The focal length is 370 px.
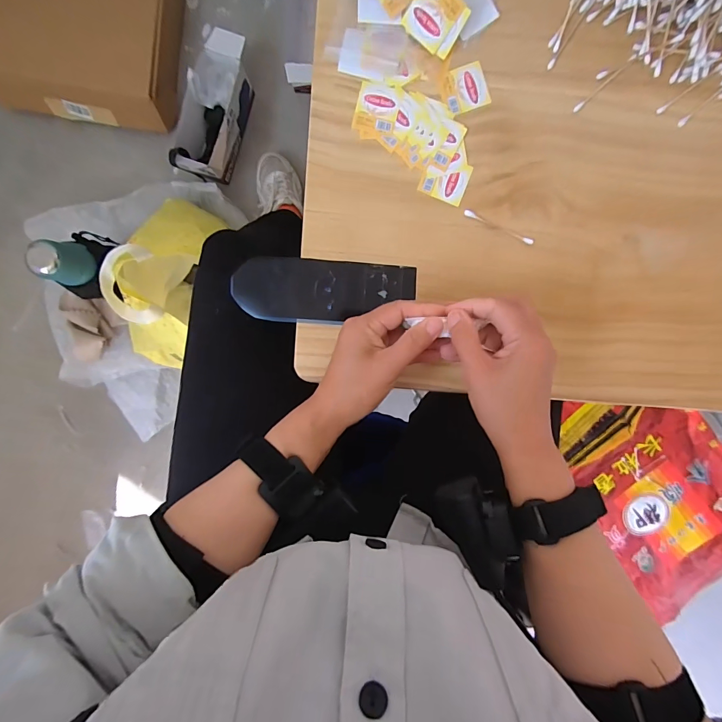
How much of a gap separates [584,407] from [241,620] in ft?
3.155

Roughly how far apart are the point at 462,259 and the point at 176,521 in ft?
1.053

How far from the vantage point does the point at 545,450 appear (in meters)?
0.259

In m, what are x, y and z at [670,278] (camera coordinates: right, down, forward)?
(0.310, -0.083, 0.370)

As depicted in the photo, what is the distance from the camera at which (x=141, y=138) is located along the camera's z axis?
893 mm

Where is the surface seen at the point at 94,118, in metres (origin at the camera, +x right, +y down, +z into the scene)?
(-0.596, -0.543, 0.842)

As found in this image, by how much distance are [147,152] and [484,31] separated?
0.864 metres

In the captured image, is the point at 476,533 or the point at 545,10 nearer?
the point at 476,533

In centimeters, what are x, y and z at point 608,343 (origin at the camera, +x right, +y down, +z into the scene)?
(24.9, -1.8, 37.2)

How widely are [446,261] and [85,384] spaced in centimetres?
87.9

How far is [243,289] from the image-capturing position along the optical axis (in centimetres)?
36.6

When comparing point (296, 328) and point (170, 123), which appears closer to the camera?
point (296, 328)

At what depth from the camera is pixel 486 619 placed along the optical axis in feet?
0.620

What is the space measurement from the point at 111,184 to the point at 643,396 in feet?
3.929

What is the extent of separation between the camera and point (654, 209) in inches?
14.30

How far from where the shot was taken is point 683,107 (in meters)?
0.352

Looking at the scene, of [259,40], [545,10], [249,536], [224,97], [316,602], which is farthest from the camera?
[259,40]

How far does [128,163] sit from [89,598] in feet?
3.386

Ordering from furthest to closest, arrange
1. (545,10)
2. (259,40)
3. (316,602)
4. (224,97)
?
(259,40) > (224,97) > (545,10) > (316,602)

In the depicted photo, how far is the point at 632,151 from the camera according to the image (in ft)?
1.161

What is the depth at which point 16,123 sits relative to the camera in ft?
2.904

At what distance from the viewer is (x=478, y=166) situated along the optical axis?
0.354 m

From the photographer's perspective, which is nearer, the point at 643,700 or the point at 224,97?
the point at 643,700
